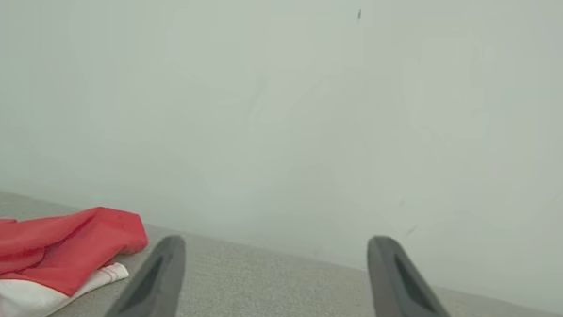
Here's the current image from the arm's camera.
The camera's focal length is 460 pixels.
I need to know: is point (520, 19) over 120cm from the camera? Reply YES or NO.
NO
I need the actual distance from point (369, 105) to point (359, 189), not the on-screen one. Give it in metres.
0.110m
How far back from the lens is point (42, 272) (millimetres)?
274mm
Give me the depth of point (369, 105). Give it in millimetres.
565mm
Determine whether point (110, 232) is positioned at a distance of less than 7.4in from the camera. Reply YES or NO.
NO
